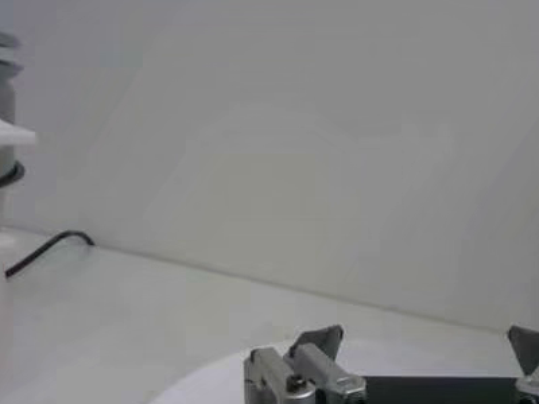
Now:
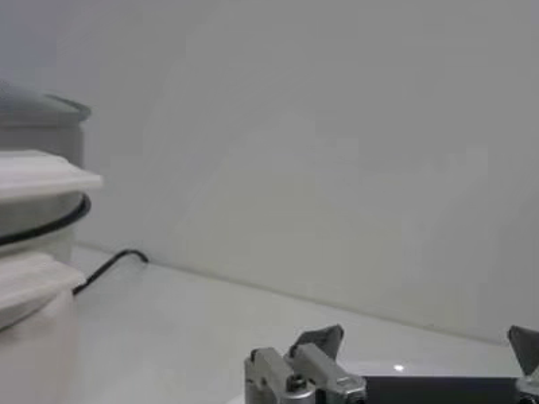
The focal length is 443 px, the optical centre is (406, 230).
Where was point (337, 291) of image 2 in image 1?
[296, 274]
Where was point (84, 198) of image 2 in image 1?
[16, 165]
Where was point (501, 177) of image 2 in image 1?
[463, 158]
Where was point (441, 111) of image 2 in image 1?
[403, 90]
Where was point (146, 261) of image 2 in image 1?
[90, 244]
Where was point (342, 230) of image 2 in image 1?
[302, 211]
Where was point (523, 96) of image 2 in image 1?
[484, 78]
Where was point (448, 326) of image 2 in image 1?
[409, 308]
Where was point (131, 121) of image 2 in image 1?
[72, 93]
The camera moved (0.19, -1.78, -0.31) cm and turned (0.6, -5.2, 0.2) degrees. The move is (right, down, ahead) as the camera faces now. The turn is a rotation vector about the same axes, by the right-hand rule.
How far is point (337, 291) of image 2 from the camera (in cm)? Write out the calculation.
Match in image 1: (296, 274)
Lens distortion: small
Corrected for the turn = (296, 274) rotated by (-0.6, 5.2, -0.2) degrees = (338, 278)
Parallax in y = 278 − 291 = -13 px
Pixels from centre = 278 − 230 = 48 px
Depth = (focal length × move down − pixels from centre × move ahead) ÷ parallax = (443 × (-1.78) − 48 × (-0.31)) ÷ (-13) = (-788.54 − (-14.88)) ÷ (-13) = -773.66 ÷ (-13) = 59.5 cm
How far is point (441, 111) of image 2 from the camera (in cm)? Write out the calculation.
Match in image 1: (403, 90)
Lens distortion: small
Corrected for the turn = (403, 90) rotated by (-0.6, 5.2, -0.2) degrees = (443, 95)
Parallax in y = 95 − 111 = -16 px
Pixels from centre = 95 − 230 = -135 px
Depth = (focal length × move down − pixels from centre × move ahead) ÷ parallax = (443 × (-1.78) − (-135) × (-0.31)) ÷ (-16) = (-788.54 − 41.85) ÷ (-16) = -830.39 ÷ (-16) = 51.9 cm
